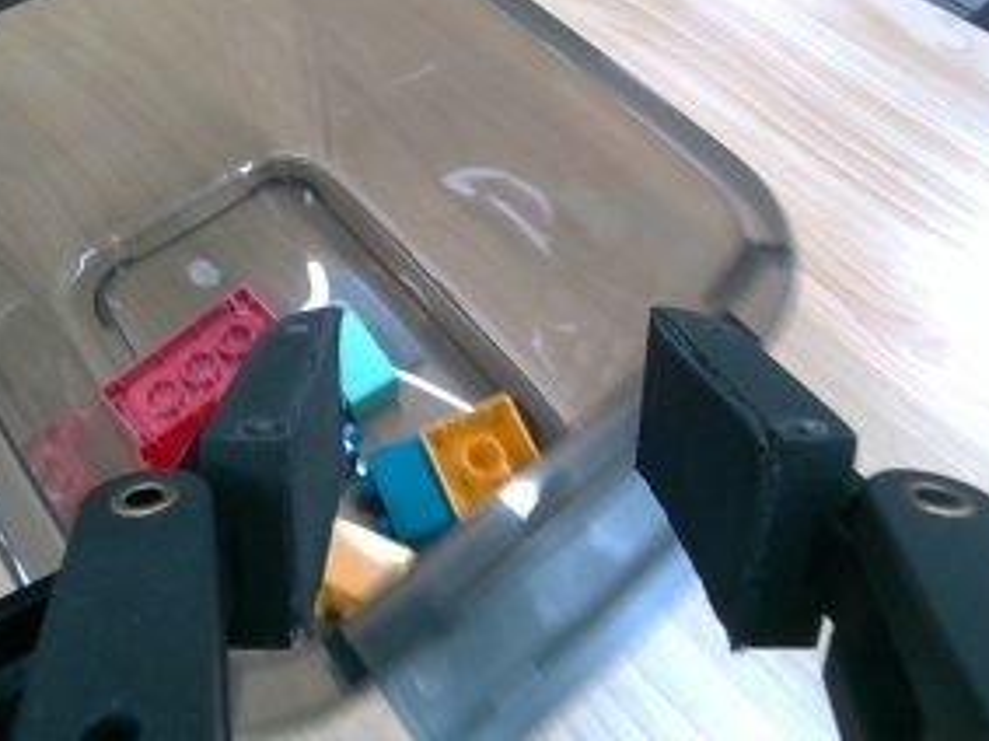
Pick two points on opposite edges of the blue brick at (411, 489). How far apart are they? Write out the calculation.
Actual span ≈ 1.8 cm
Edge pixels: (384, 502), (435, 479)
Span in the image = √((435 − 384)² + (502 − 479)²) = 56 px
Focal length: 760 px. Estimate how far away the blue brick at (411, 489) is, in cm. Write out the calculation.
Distance from the camera = focal length × actual span ÷ span in the image = 760 × 1.8 ÷ 56 = 24.4 cm
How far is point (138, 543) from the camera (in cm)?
6.3
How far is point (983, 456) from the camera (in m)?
0.267
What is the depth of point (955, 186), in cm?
33.1
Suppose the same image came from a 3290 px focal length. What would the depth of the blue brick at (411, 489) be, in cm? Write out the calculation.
Distance from the camera = focal length × actual span ÷ span in the image = 3290 × 1.8 ÷ 56 = 105.8 cm
